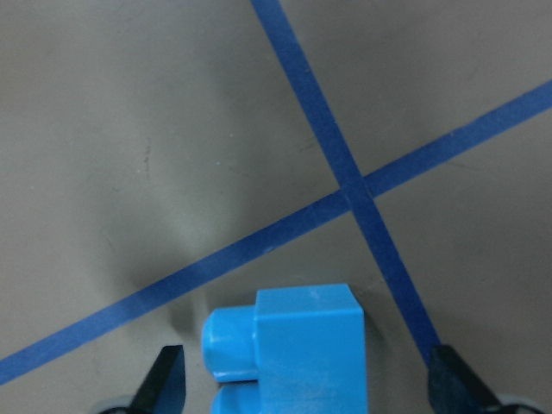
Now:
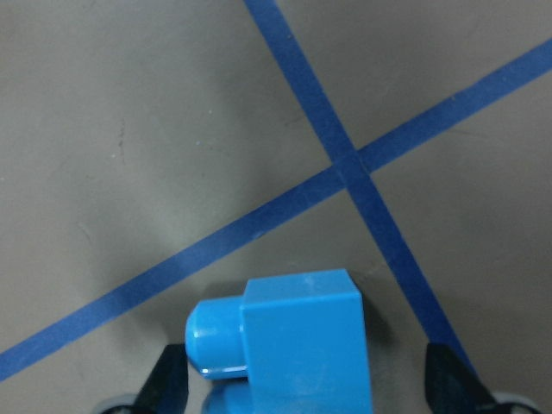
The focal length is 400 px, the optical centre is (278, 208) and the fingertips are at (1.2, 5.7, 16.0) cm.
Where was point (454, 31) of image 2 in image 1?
[456, 74]
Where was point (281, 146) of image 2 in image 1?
[295, 169]
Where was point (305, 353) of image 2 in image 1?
[311, 360]
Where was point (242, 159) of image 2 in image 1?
[258, 180]
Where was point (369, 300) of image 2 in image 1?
[367, 313]
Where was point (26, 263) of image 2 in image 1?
[51, 267]
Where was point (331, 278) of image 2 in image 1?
[335, 292]
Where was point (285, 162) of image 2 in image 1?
[297, 184]
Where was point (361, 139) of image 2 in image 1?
[367, 166]
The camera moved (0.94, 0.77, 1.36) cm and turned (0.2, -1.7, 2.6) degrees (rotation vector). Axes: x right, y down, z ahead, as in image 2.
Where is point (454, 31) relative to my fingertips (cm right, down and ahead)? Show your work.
Same point in image 1: (456, 74)
Lens distortion: small
Corrected for the turn = (456, 74) rotated by (-0.2, 1.7, -2.6) degrees = (464, 65)
Disparity in y = 65 − 31 = 34 px
Pixels from centre = 65 − 208 = -143 px
Depth = (focal length × move down − pixels from centre × move ahead) / disparity = (400 × 0.77 − (-143) × 1.36) / 34 = (308 − (-194.48)) / 34 = 502.48 / 34 = 14.8 cm
Right of the camera = (x − centre x) × depth / focal length = (454 − 278) × 14.8 / 400 = 6.5 cm
Down from the camera = (y − centre y) × depth / focal length = (31 − 208) × 14.8 / 400 = -6.5 cm
Offset = (right, down, depth) − fingertips = (6.5, -6.5, 14.8) − (1.2, 5.7, 16.0) = (5.3, -12.2, -1.2) cm
Would the fingertips close on that exact spot? no
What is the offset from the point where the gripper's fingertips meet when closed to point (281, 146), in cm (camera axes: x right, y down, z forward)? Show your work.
Same point in image 1: (295, 169)
Lens distortion: small
Corrected for the turn = (295, 169) rotated by (-0.2, 1.7, -2.6) degrees = (305, 169)
Disparity in x = 305 − 281 = 24 px
Pixels from centre = 305 − 278 = 27 px
Depth = (focal length × move right − pixels from centre × move ahead) / disparity = (400 × 0.94 − 27 × 1.36) / 24 = (376 − 36.72) / 24 = 339.28 / 24 = 14.1 cm
Right of the camera = (x − centre x) × depth / focal length = (281 − 278) × 14.1 / 400 = 0.1 cm
Down from the camera = (y − centre y) × depth / focal length = (146 − 208) × 14.1 / 400 = -2.2 cm
Offset = (right, down, depth) − fingertips = (0.1, -2.2, 14.1) − (1.2, 5.7, 16.0) = (-1.1, -7.9, -1.9) cm
Would the fingertips close on that exact spot? no
